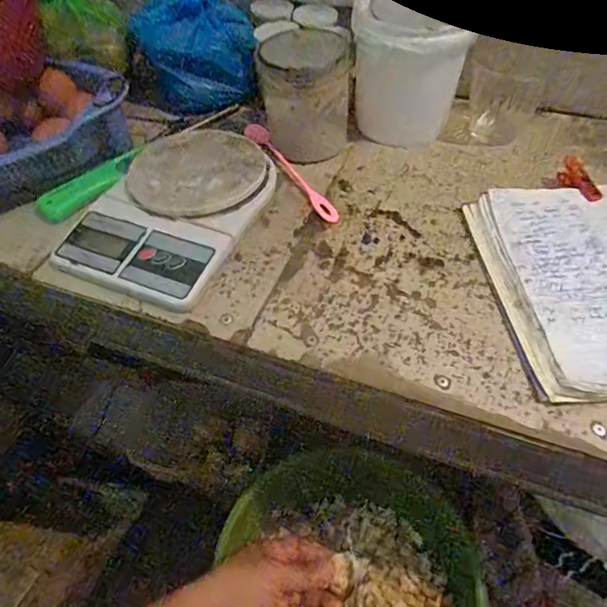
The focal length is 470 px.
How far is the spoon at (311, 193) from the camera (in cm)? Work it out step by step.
Edges: (248, 124), (338, 222)
Physical size parallel to the image plane ≈ 14.0 cm
Size in the image = √((338 − 248)² + (222 − 124)²) = 133 px
Distance = focal length × physical size / size in the image = 470 × 14.0 / 133 = 49.5 cm
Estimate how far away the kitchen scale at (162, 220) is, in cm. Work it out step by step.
Edges: (229, 131), (117, 291)
Physical size parallel to the image plane ≈ 18.8 cm
Size in the image = √((229 − 117)² + (291 − 131)²) = 195 px
Distance = focal length × physical size / size in the image = 470 × 18.8 / 195 = 45.3 cm
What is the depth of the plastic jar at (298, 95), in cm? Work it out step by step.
Edges: (304, 27), (304, 164)
Physical size parallel to the image plane ≈ 14.5 cm
Size in the image = 164 − 27 = 137 px
Distance = focal length × physical size / size in the image = 470 × 14.5 / 137 = 49.7 cm
